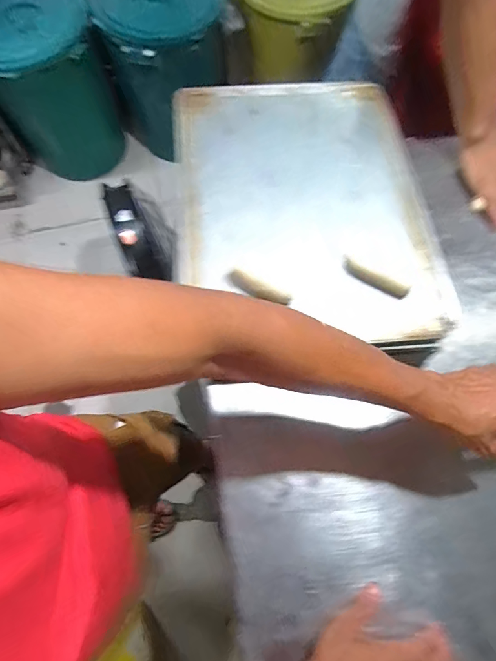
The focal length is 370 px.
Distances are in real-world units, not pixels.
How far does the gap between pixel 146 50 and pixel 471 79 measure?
1.042m

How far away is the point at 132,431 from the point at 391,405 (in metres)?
0.395

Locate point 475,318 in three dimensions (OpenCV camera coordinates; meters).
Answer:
(0.350, -0.018, 0.566)

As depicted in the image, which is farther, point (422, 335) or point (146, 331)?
point (422, 335)

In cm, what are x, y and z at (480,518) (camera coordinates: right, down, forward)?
(29.9, 24.2, 47.3)

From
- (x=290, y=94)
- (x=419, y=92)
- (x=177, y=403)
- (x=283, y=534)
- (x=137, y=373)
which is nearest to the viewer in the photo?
(x=137, y=373)

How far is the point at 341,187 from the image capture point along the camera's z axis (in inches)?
21.70

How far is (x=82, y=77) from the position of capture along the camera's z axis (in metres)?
1.193

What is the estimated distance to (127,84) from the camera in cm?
127.6

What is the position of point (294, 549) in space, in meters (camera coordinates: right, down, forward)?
(0.058, 0.274, 0.461)

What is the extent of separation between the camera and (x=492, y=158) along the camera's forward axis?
1.950 feet

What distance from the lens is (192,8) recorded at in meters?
1.161

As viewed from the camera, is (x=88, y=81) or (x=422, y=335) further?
(x=88, y=81)

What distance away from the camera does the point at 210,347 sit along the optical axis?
26.0cm

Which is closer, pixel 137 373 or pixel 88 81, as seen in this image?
pixel 137 373

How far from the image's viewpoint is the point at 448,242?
1.997ft

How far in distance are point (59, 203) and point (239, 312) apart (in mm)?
1591

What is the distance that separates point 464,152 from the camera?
61.6cm

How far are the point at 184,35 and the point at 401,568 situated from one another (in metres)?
1.493

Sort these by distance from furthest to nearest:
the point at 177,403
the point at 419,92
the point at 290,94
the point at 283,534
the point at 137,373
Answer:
the point at 177,403 > the point at 419,92 > the point at 290,94 > the point at 283,534 > the point at 137,373

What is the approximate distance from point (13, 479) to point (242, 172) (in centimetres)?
49.4

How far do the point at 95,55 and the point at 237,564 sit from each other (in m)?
1.411

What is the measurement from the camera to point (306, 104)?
1.983ft
